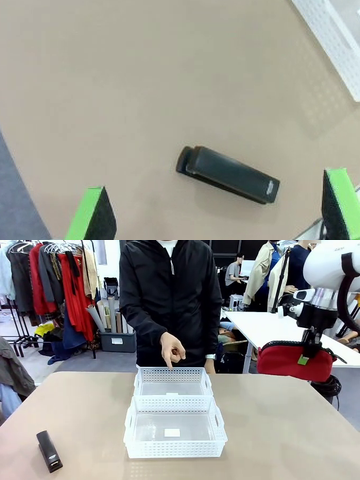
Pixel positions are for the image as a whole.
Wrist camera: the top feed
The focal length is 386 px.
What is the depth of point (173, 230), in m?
0.425
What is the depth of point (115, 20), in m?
0.488
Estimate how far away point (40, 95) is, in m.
0.442
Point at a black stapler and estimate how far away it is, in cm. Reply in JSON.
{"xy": [225, 177], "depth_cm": 41.0}
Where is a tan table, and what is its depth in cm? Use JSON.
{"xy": [83, 20], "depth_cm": 47.9}
